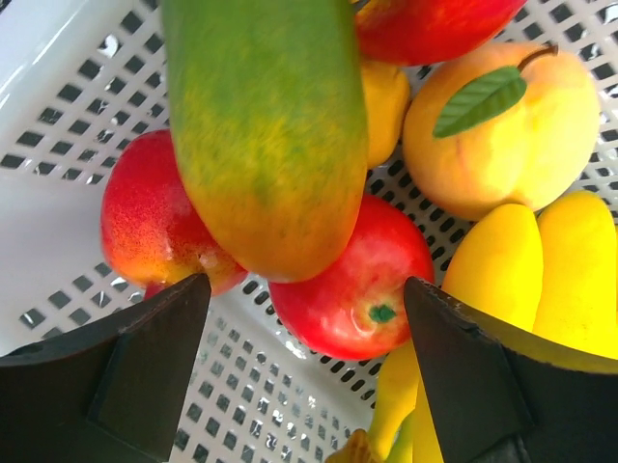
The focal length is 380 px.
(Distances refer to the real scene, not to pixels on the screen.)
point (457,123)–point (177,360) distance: 12.7 centimeters.
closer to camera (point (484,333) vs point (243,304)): Point (484,333).
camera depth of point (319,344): 15.8 centimeters.
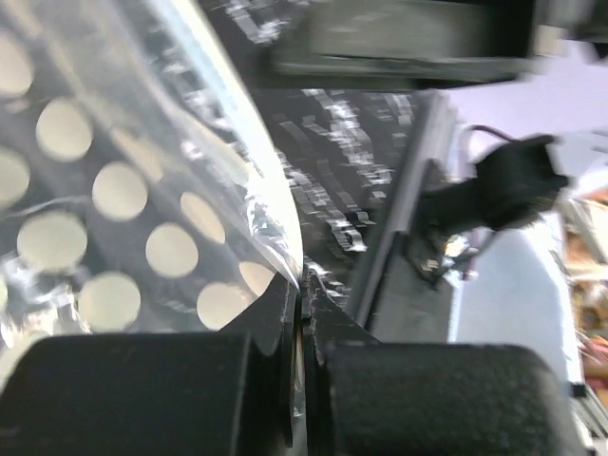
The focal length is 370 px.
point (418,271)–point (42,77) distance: 37.1 centimeters.
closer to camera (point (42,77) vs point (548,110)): Point (42,77).
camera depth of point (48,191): 19.9 centimeters.
